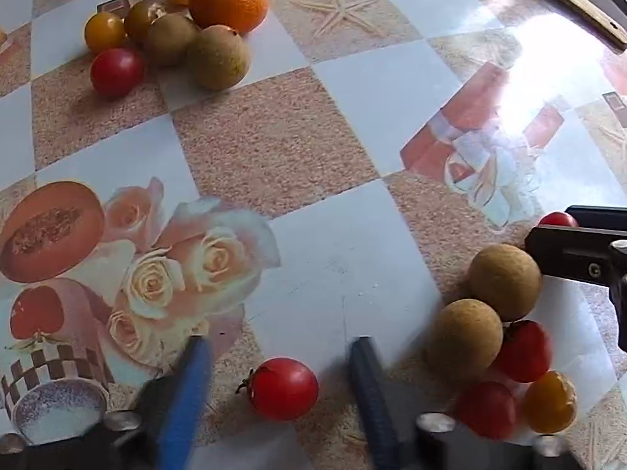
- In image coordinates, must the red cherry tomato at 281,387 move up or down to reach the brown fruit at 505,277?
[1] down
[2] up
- 2
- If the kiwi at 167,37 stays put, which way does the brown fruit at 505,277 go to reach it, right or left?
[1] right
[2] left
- 2
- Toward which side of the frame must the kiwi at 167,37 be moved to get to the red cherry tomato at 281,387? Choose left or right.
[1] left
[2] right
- 2
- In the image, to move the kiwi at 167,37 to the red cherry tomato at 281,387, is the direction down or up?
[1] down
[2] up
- 1
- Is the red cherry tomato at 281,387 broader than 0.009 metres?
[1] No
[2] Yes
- 2
